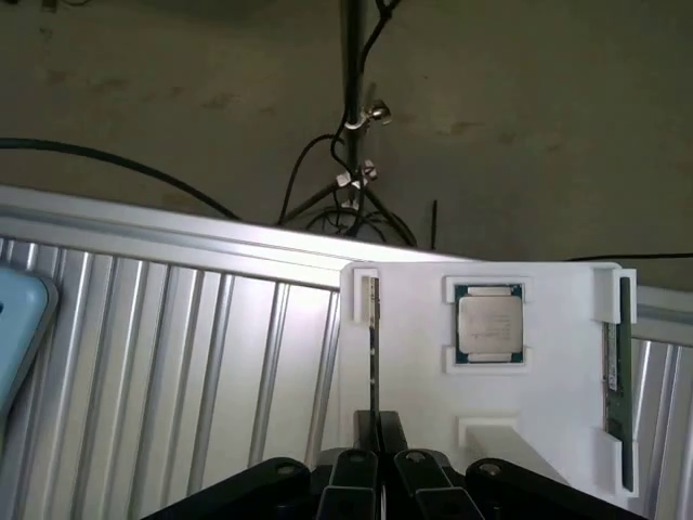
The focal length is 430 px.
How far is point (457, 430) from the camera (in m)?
0.29
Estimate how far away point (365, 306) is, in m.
0.28
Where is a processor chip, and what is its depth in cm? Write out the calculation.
Position in the image: (489, 309)
Edges: (488, 285), (488, 362)
Apparent size = 362 - 285 = 77 px
Real size ≈ 5.1 cm
Depth = focal length × real size / apparent size = 430 × 5.1 / 77 = 28.5 cm
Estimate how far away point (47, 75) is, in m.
1.18
